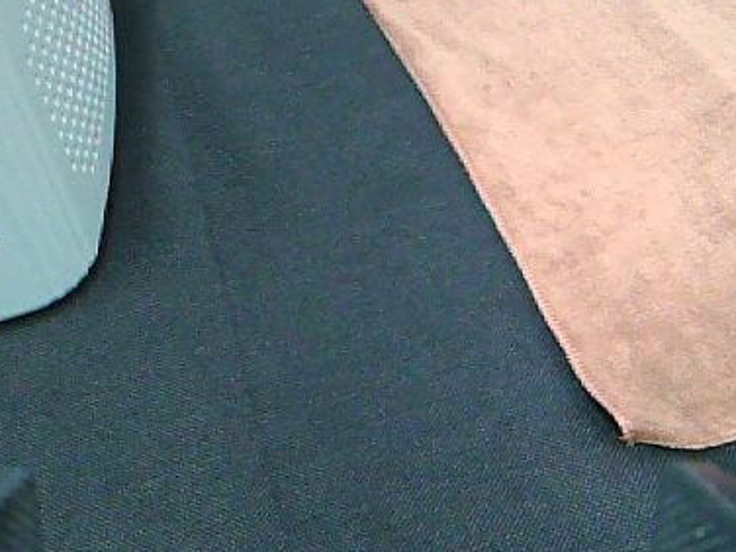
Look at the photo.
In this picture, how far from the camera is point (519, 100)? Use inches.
21.4
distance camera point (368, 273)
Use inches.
18.5
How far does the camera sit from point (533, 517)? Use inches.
15.0
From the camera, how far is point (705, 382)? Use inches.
16.3
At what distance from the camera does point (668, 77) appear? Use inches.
21.4
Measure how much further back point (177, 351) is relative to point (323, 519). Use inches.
2.4
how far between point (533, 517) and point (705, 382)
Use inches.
3.9
